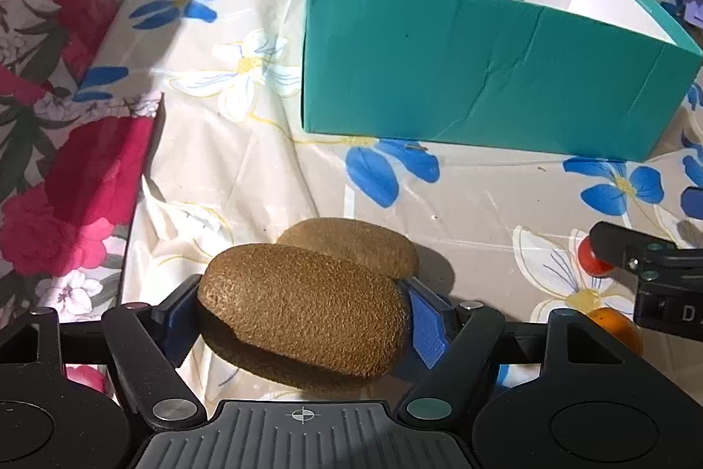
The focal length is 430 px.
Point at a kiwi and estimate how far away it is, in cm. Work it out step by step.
Pixel: (362, 242)
Edge pixels: (295, 224), (418, 261)
Size in pixels = √((418 - 295)² + (261 - 224)²) = 128 px
True size ≈ 5.7 cm
Distance from the camera = focal length × true size / size in pixels = 430 × 5.7 / 128 = 19.1 cm
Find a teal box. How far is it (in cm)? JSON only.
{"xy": [417, 47], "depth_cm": 22.2}
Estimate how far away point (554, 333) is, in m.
0.080
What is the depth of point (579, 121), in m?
0.250
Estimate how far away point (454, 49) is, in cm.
22.1
